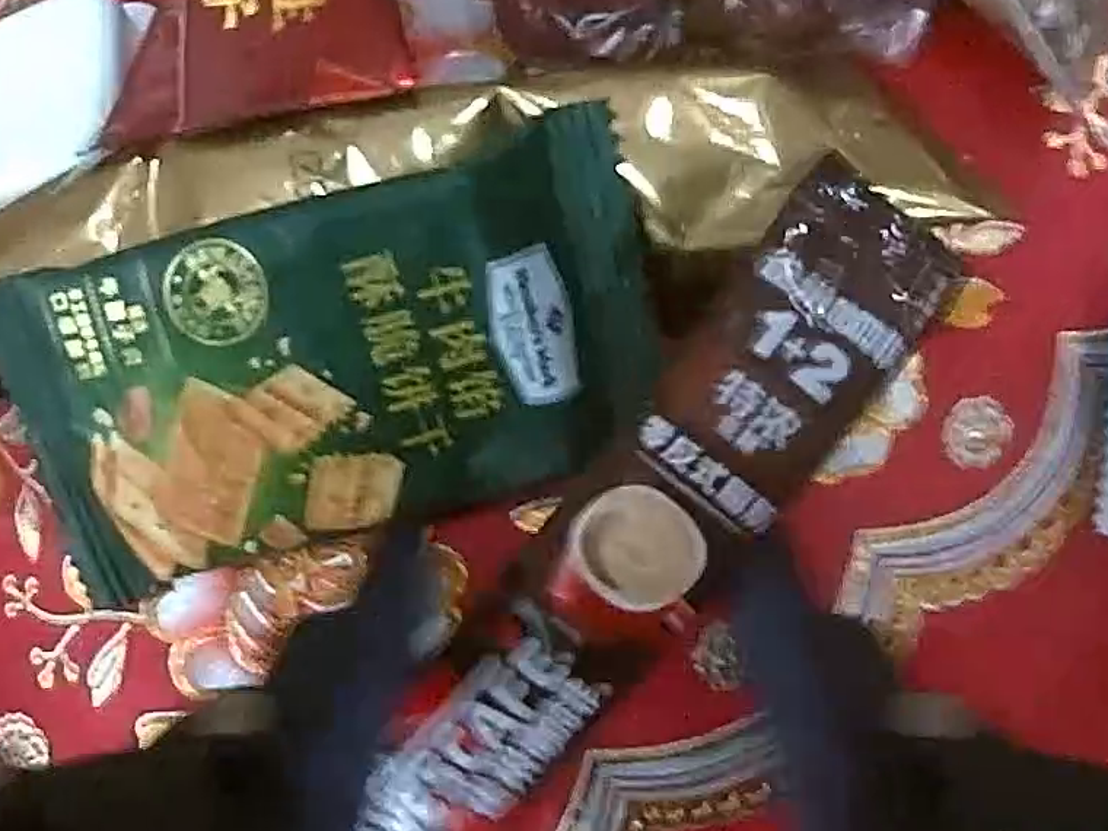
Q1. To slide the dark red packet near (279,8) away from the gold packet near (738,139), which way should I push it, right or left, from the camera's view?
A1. left

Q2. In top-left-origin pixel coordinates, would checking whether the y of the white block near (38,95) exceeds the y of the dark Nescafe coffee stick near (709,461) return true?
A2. no

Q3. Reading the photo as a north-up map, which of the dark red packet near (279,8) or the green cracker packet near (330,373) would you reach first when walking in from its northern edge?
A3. the dark red packet

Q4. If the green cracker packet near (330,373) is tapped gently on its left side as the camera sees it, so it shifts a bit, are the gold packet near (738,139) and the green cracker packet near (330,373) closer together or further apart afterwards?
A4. closer together

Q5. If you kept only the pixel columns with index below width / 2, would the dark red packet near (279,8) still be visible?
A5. yes

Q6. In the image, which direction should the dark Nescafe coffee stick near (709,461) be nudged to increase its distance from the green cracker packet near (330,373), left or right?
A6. right

